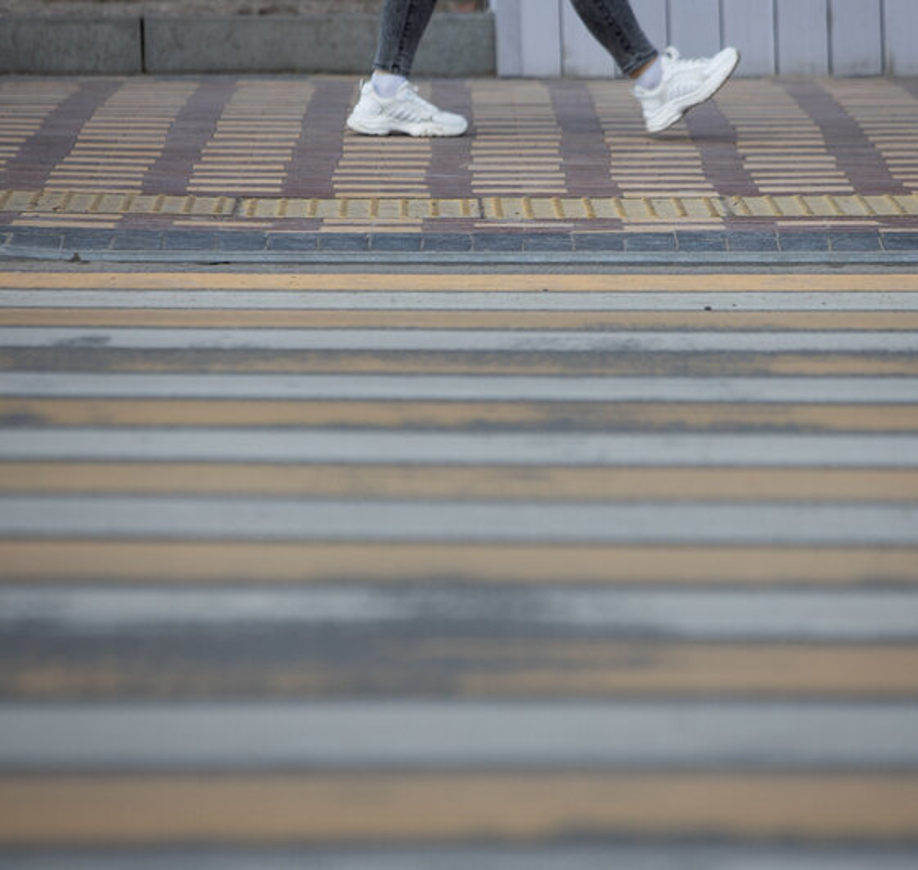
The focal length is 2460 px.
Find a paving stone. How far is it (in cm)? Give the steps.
Position in the image: (855, 241)
Opposite edges: (828, 241), (881, 241)
Apparent size = 881 - 828 = 53 px
Actual size ~ 10.0 cm
Distance from the camera = focal length * actual size / apparent size = 2460 * 10.0 / 53 = 464.2 cm
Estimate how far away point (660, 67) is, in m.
5.768
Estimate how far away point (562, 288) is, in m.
4.458
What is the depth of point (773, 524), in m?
3.583
